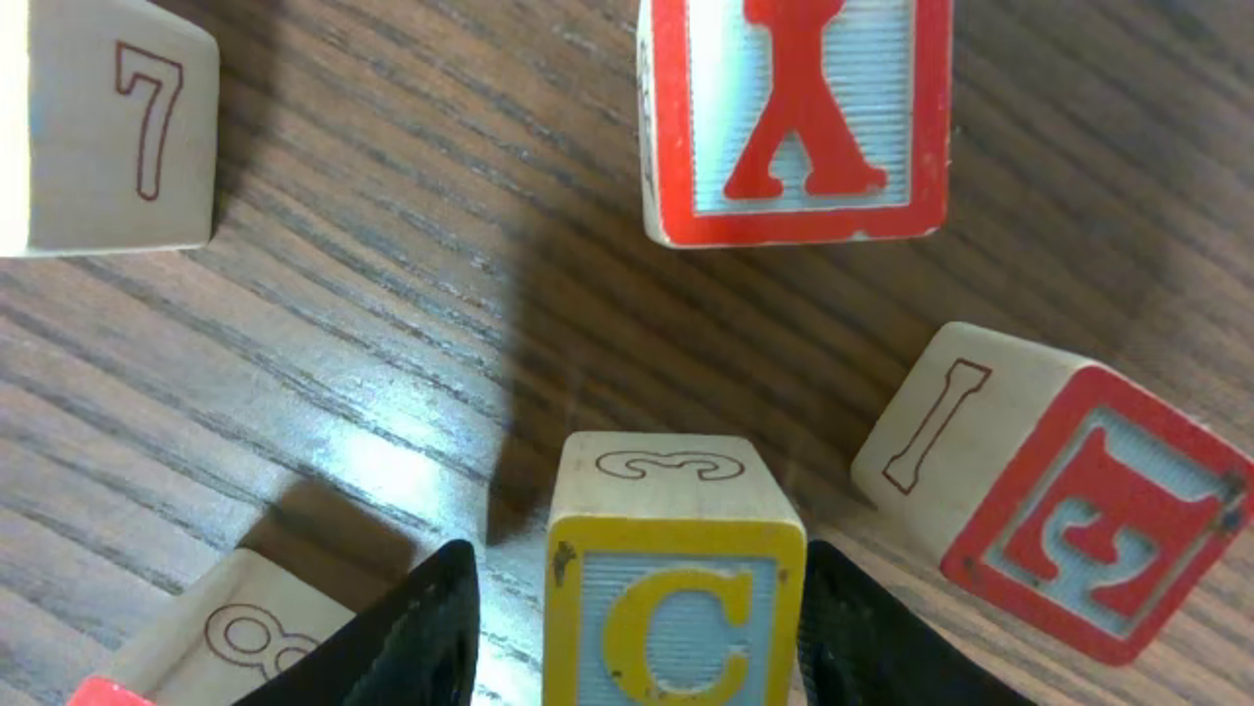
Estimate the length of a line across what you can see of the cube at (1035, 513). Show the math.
Physical span ~ 3.0 cm
Edges: (983, 598), (1121, 377)
Span in pixels = sqrt((1121 - 983)**2 + (598 - 377)**2) = 261 px
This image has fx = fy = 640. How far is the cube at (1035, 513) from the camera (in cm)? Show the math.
Distance from the camera = focal length * physical span / span in pixels = 640 * 3.0 / 261 = 7.4 cm
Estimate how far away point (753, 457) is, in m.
0.092
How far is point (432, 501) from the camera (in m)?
0.102
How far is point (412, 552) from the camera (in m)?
0.104
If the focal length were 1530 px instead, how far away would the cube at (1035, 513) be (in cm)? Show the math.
Distance from the camera = focal length * physical span / span in pixels = 1530 * 3.0 / 261 = 17.6 cm
